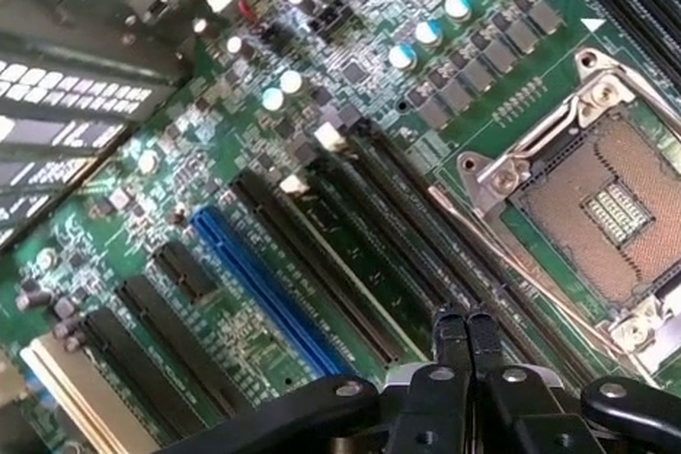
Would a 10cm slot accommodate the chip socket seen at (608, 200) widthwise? yep
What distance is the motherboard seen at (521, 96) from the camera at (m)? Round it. It's roughly 0.21m from the lens.
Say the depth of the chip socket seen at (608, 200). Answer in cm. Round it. The camera is 20cm from the chip socket seen at (608, 200).
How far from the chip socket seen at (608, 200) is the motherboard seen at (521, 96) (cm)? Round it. I'd say 5cm.
